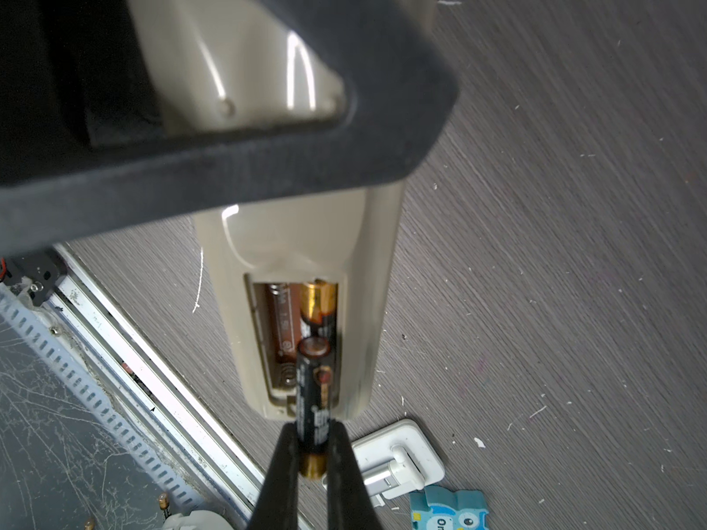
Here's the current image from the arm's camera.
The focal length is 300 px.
[request] wondering how long the battery at [315, 372] is
(A) 1.1 in
(B) 1.6 in
(C) 2.4 in
[reply] (B) 1.6 in
[request] Could you estimate how far the battery at [315, 372] is from the camera?
(A) 1.5 in
(B) 3.1 in
[reply] (B) 3.1 in
